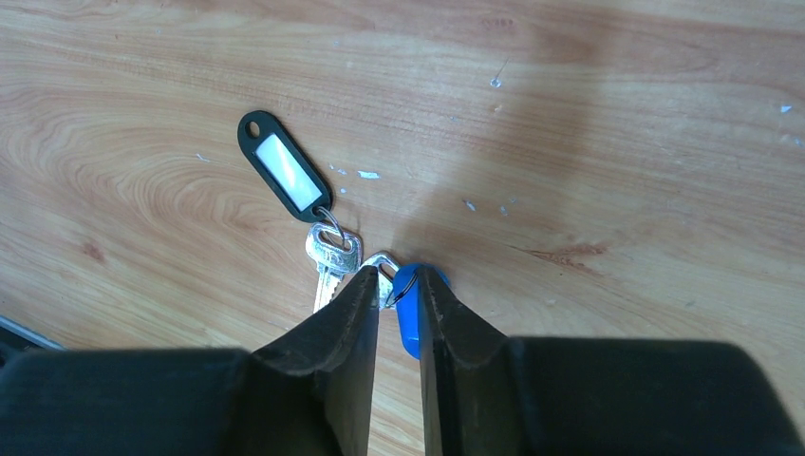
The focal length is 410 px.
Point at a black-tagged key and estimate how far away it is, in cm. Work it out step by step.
Position in the image: (286, 170)
Opposite edges: (244, 116), (323, 217)
Size in pixels = √((323 - 244)² + (217 - 116)²) = 128 px
Physical size ≈ 4.8 cm
Depth = focal length · physical size / size in pixels = 410 · 4.8 / 128 = 15.4 cm
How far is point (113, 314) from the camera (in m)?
0.27
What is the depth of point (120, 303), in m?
0.26
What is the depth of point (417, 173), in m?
0.14
